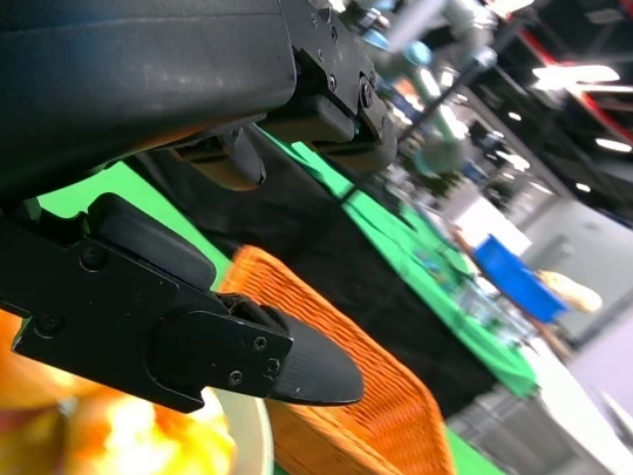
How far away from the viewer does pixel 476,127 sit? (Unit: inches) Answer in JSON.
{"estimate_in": 176.3}
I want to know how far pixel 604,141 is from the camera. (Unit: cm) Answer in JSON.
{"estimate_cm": 405.9}
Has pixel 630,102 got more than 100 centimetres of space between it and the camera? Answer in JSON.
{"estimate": true}
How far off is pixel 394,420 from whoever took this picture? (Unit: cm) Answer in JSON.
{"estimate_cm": 54.1}
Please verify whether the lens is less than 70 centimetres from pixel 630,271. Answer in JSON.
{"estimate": false}
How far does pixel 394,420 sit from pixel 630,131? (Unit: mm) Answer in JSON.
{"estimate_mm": 4302}
